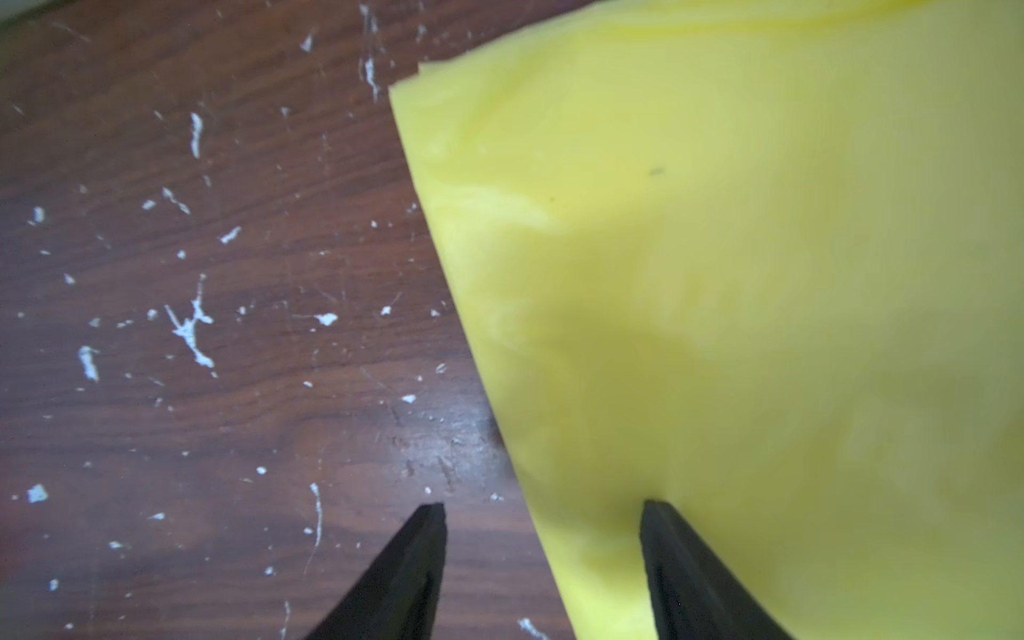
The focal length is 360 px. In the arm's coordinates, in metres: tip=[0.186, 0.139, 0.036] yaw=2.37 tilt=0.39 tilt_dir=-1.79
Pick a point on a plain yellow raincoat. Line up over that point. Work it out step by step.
Plain yellow raincoat: pixel (720, 277)
Going straight down, the gripper lands at: (546, 504)
Offset right in the image ≈ 0.041 m
Offset up in the image ≈ 0.061 m
Image right, in the arm's axes = (cos(yaw), sin(yaw)) = (cos(2.37), sin(2.37)) = (-0.717, 0.697)
Image up, in the arm's axes = (-sin(yaw), cos(yaw)) = (-0.697, -0.717)
Move = offset right · image right + offset up · image up = 0.041 · (-0.717, 0.697) + 0.061 · (-0.697, -0.717) = (-0.072, -0.015) m
New position = tip + move = (0.186, 0.139) + (-0.072, -0.015) = (0.114, 0.124) m
Distance to move = √((-0.072)² + (-0.015)²) = 0.074 m
Lined up before moving (within 0.02 m)? 0.074 ≥ 0.02, so no
